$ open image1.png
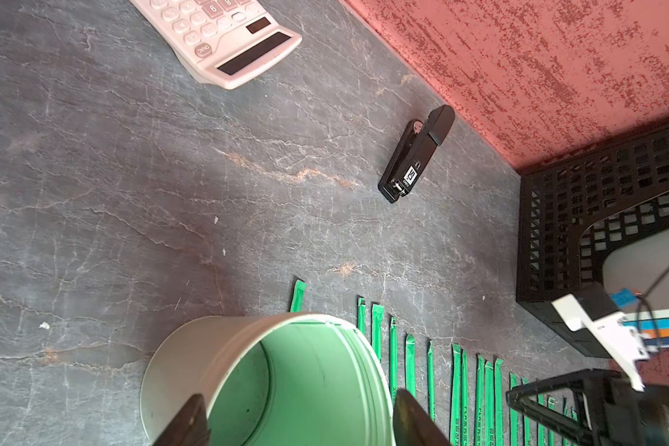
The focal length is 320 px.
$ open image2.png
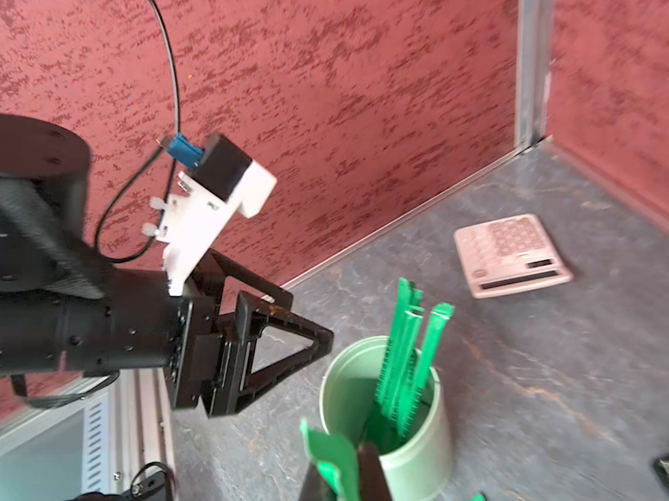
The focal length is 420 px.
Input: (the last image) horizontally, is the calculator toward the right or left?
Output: right
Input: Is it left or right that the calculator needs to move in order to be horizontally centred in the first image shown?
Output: right
